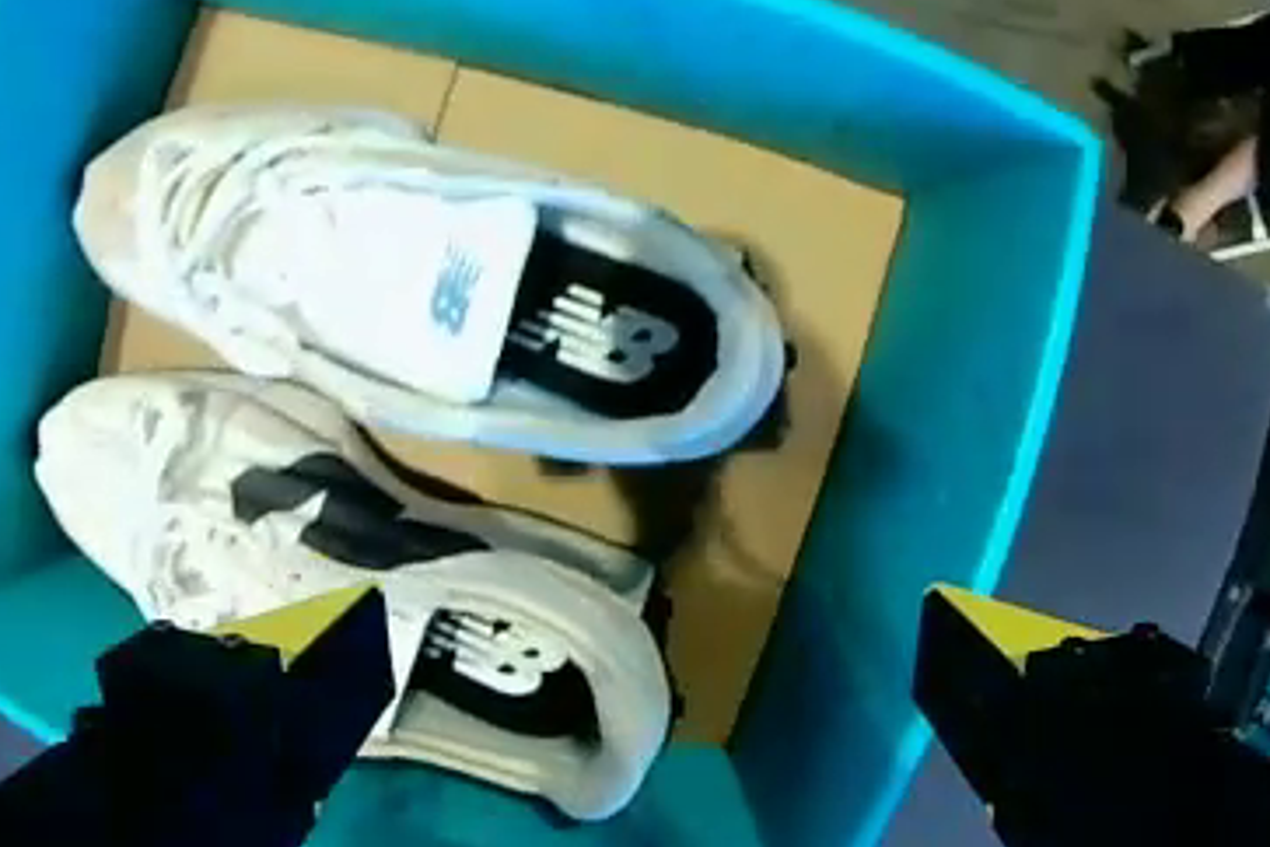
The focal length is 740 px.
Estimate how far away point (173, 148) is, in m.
0.209
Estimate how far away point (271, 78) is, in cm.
28.9
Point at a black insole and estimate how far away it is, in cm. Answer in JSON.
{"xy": [621, 341], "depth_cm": 27.0}
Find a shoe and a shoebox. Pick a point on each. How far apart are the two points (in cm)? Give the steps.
Shoe: pixel (474, 299), depth ≈ 20.5 cm
Shoebox: pixel (743, 841), depth ≈ 25.0 cm
Difference across the image ≈ 23.7 cm
Depth difference = 25.0 - 20.5 = 4.5 cm
Total distance = √(difference across the image² + depth difference²) = √(23.7² + 4.5²) = 24.1 cm
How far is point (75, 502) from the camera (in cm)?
22.6
